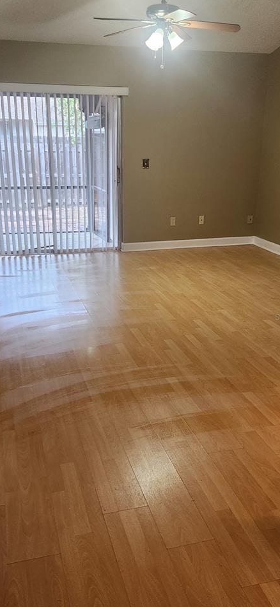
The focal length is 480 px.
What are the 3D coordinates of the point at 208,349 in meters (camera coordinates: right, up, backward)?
(0.49, -0.33, -3.42)

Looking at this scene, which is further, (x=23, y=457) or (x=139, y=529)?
(x=23, y=457)

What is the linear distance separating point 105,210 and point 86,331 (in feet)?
10.3

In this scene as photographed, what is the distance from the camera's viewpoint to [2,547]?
168cm

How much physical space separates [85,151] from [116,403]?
4.27 meters

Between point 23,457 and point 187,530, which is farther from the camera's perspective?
point 23,457

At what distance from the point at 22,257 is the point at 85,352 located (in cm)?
316

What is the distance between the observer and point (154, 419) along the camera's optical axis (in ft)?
8.28

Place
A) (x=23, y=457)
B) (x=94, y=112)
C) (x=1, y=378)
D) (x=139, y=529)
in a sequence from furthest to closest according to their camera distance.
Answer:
(x=94, y=112) → (x=1, y=378) → (x=23, y=457) → (x=139, y=529)

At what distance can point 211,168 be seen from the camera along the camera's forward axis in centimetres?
667

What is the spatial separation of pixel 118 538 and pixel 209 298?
306cm

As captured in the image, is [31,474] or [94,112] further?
[94,112]

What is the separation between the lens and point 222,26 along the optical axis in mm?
3833

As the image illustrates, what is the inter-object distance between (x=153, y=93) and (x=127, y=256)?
2.09 m

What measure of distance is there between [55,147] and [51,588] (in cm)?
535

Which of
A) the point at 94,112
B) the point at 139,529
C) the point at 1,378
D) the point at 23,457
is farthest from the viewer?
the point at 94,112

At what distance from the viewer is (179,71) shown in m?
6.18

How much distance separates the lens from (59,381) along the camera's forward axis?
9.53ft

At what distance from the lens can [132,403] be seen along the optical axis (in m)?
2.68

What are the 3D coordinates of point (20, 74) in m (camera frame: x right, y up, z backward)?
(-1.40, 2.68, -5.63)

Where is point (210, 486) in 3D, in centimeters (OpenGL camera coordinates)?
(30, -78, -202)

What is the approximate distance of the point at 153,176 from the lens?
644 cm

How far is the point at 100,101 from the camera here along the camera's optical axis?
19.8 feet
